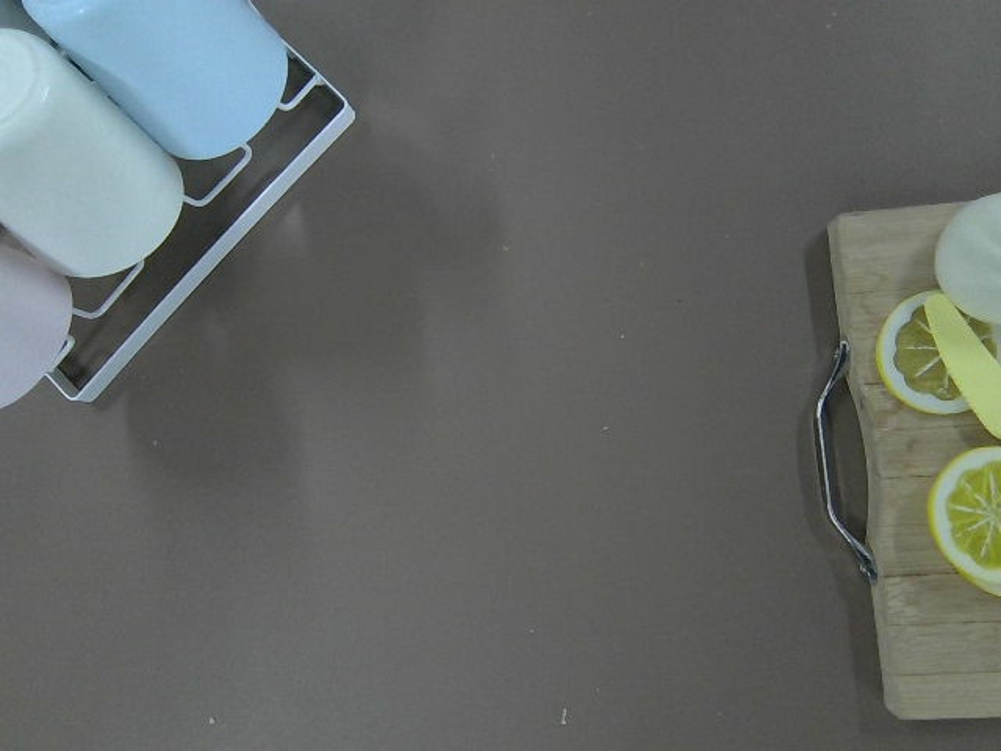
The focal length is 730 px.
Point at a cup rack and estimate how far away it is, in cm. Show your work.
Pixel: (122, 309)
Edge pixels: (46, 377), (324, 78)
Span in pixels = sqrt((324 - 46)^2 + (377 - 78)^2) = 408 px
Actual span ≈ 23.0 cm
Distance from the camera = focal length * actual span / span in pixels = 730 * 23.0 / 408 = 41.2 cm
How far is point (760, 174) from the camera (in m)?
0.377
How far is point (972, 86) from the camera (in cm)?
36.7
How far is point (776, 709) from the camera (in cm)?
34.9
